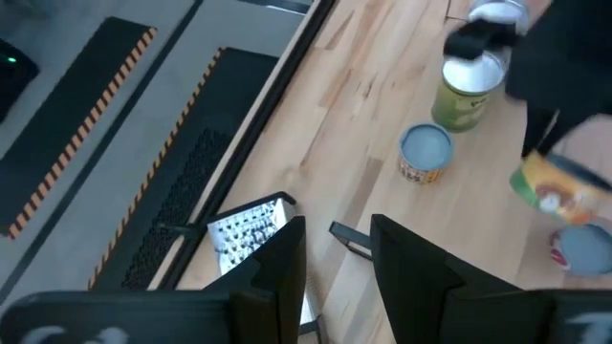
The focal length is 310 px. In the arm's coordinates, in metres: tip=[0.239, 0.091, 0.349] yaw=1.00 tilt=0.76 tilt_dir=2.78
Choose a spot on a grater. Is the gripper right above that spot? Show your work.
Grater: pixel (243, 234)
Spot straight below the gripper: (367, 283)
Gap right in the image ≈ -0.163 m
Gap up in the image ≈ 0.064 m
Image right, in the arm's axes = (cos(yaw), sin(yaw)) = (cos(1.00), sin(1.00)) = (0.540, 0.841)
Image up, in the arm's axes = (-sin(yaw), cos(yaw)) = (-0.841, 0.540)
Move = gap right * image right + gap up * image up = -0.163 * (0.540, 0.841) + 0.064 * (-0.841, 0.540) = (-0.142, -0.103) m
Goal = tip + move = (0.239, 0.091) + (-0.142, -0.103) = (0.097, -0.012) m
Length of the move = sqrt((-0.142)^2 + (-0.103)^2) = 0.175 m
Lined up (within 0.02 m)? 0.175 >= 0.02, so no
